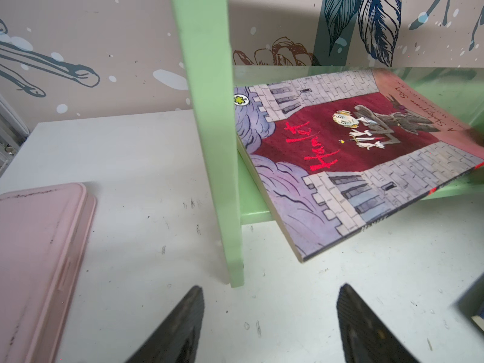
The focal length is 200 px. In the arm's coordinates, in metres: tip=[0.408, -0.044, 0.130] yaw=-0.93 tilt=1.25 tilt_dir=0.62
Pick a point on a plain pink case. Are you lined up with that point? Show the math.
Plain pink case: at (27, 251)
Going straight down, the gripper lands at: (259, 339)
Offset right in the image ~ -0.210 m
Offset up in the image ~ 0.053 m
Image right, in the arm's axes = (cos(yaw), sin(yaw)) = (cos(-0.93), sin(-0.93)) = (0.598, -0.802)
Image up, in the arm's axes = (-sin(yaw), cos(yaw)) = (0.802, 0.598)
Move = offset right * image right + offset up * image up = -0.210 * (0.598, -0.802) + 0.053 * (0.802, 0.598) = (-0.083, 0.200) m
New position = tip + move = (0.408, -0.044) + (-0.083, 0.200) = (0.325, 0.156) m
Distance to move = sqrt((-0.083)**2 + 0.200**2) = 0.217 m
Lined up (within 0.02 m)? 0.217 >= 0.02, so no
